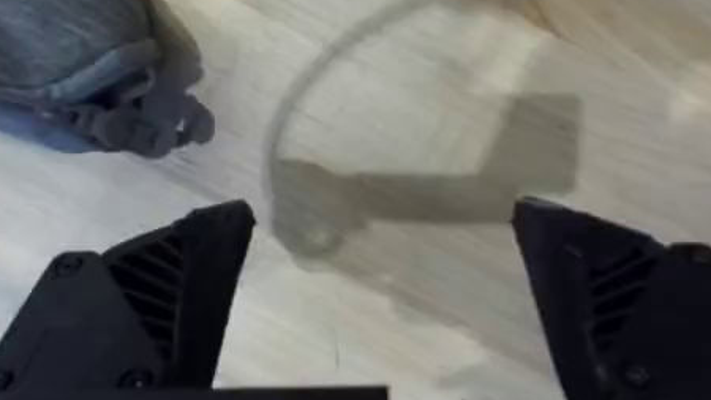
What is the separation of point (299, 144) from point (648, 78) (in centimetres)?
14.7

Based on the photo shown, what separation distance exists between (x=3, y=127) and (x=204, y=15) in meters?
0.089

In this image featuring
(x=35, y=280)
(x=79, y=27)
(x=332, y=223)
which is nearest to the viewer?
(x=79, y=27)

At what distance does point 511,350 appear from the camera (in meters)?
0.271

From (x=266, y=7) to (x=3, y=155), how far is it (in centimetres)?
15.6

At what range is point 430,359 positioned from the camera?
281 mm

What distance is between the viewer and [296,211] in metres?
0.269

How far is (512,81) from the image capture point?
231 mm

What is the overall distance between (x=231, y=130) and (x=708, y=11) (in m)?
0.199

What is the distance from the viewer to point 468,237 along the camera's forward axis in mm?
257

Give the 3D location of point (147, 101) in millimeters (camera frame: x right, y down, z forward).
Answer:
(-92, -44, 259)

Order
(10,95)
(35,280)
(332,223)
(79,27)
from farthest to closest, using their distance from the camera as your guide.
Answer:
(35,280) → (332,223) → (79,27) → (10,95)

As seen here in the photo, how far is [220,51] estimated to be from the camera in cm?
25.2

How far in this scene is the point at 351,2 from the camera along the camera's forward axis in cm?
23.3

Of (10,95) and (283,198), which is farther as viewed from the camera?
(283,198)

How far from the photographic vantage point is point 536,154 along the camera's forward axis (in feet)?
0.782

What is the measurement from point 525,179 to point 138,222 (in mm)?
185

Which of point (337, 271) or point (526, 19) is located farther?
point (337, 271)

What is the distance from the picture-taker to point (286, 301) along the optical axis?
0.938 ft

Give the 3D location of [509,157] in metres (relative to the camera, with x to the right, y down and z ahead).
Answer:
(0.065, -0.018, 0.241)

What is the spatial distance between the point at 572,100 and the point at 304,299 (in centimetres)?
15.3

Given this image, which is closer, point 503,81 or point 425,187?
point 503,81

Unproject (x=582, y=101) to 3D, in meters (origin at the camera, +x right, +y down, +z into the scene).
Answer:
(0.091, -0.040, 0.228)
